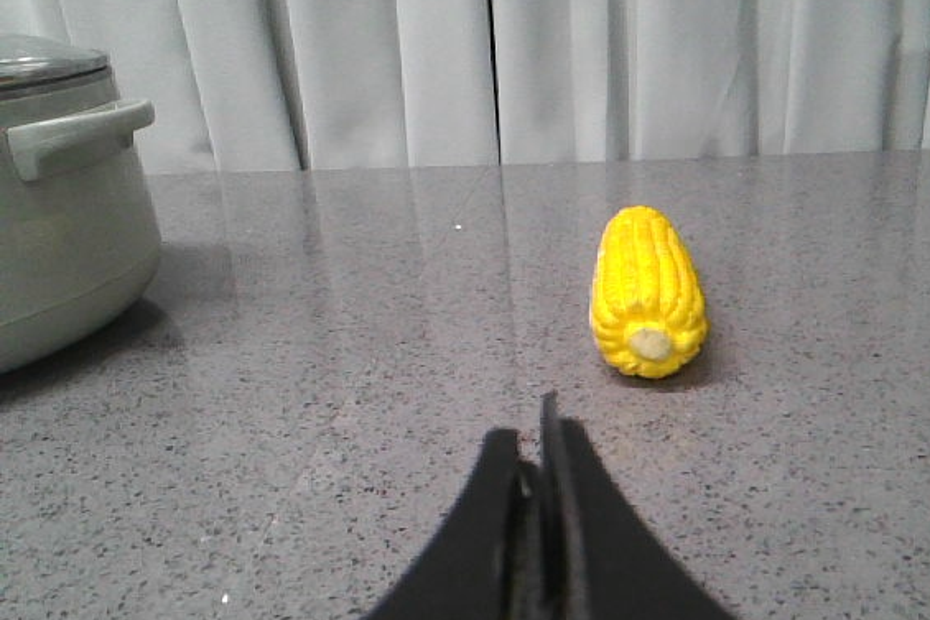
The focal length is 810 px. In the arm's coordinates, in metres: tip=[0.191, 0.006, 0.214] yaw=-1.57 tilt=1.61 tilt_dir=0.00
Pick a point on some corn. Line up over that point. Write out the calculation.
Corn: pixel (646, 293)
Spot straight below the gripper: below the picture
Offset right in the picture ≈ 0.043 m
Offset up in the picture ≈ 0.224 m
Picture right, in the arm's axes = (cos(yaw), sin(yaw)) = (cos(-1.57), sin(-1.57)) = (0.001, -1.000)
Picture up, in the arm's axes = (-sin(yaw), cos(yaw)) = (1.000, 0.001)
Move = offset right × picture right + offset up × picture up = 0.043 × (0.001, -1.000) + 0.224 × (1.000, 0.001) = (0.224, -0.043) m
Target = tip + move = (0.191, 0.006) + (0.224, -0.043) = (0.415, -0.037) m
Length of the move = √(0.224² + (-0.043)²) = 0.228 m
Lined up before moving (within 0.02 m)? 0.228 ≥ 0.02, so no
